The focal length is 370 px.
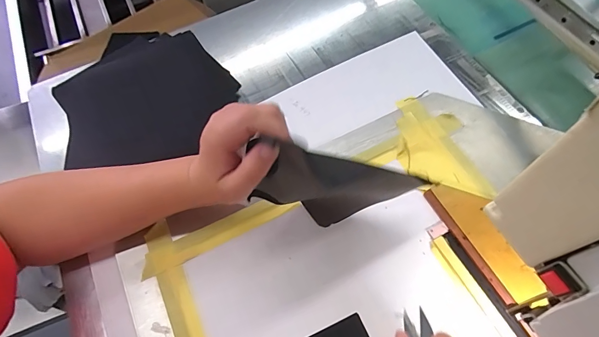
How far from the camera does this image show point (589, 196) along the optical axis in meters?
0.159

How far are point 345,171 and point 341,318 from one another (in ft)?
0.434

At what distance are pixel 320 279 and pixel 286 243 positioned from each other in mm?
47

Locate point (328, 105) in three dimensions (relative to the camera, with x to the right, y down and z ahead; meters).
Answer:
(0.036, -0.080, 0.462)

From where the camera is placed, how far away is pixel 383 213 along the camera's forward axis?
366 mm

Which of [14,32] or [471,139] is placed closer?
[471,139]

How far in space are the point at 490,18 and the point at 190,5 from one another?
0.608 meters

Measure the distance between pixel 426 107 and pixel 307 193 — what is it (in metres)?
0.183

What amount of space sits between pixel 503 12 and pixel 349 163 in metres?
0.378

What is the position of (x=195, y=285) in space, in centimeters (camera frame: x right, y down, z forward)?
(-9.7, 10.9, 34.1)

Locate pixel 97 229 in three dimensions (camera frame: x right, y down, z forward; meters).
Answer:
(-0.183, 0.056, 0.332)

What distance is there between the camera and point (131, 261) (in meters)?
0.355

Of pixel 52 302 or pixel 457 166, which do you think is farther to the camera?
pixel 52 302

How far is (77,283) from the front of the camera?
1.153 feet

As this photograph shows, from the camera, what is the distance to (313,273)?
34.1 centimetres

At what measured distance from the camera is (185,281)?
344mm

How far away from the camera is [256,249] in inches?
13.93

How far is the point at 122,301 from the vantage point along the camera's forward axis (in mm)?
335

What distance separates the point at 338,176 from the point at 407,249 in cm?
10.8

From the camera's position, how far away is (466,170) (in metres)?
0.382

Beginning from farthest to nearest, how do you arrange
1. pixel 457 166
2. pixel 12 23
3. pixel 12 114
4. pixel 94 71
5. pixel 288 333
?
pixel 12 23 → pixel 12 114 → pixel 94 71 → pixel 457 166 → pixel 288 333

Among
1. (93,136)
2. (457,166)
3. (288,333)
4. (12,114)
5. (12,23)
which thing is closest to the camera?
(288,333)

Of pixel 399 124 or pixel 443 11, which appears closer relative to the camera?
pixel 399 124
